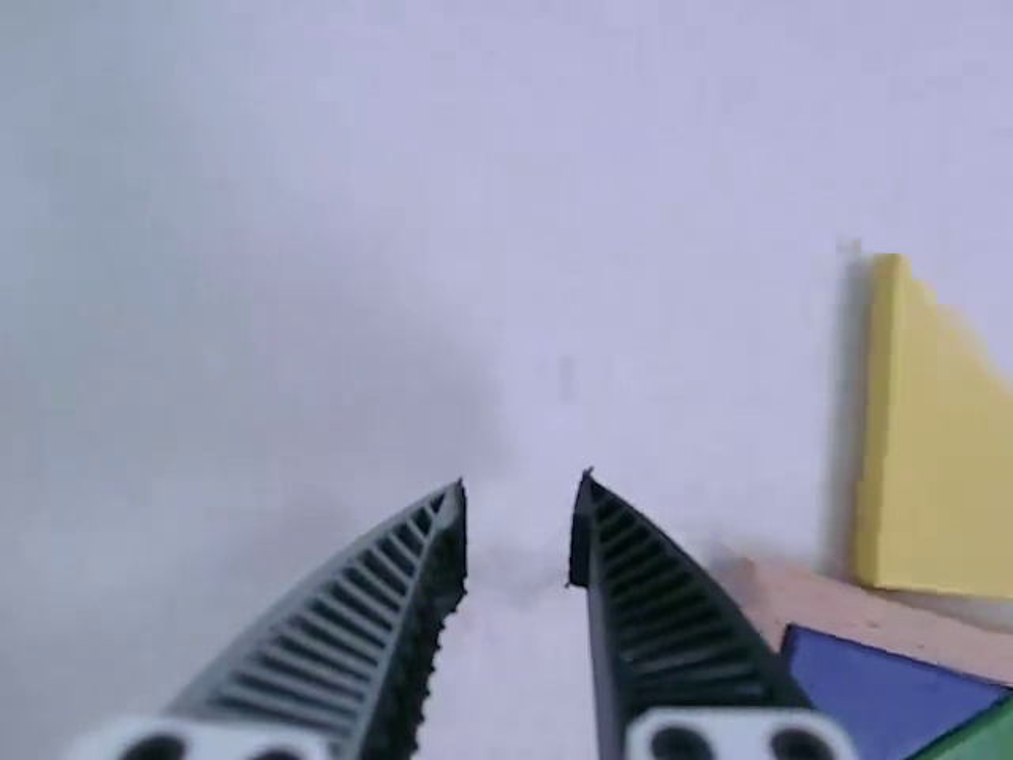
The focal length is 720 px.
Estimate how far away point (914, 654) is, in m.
0.143
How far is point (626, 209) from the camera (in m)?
0.150
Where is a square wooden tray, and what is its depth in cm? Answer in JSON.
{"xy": [800, 599], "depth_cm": 14.0}
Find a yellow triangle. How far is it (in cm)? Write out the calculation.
Position in the image: (926, 459)
Edges: (928, 593), (950, 310)
Apparent size = √((950 − 928)² + (593 − 310)²) = 284 px
Physical size ≈ 5.8 cm
Distance from the camera = focal length × physical size / apparent size = 720 × 5.8 / 284 = 14.7 cm
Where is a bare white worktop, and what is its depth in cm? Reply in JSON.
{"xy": [287, 222], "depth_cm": 14.9}
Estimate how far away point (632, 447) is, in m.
0.147
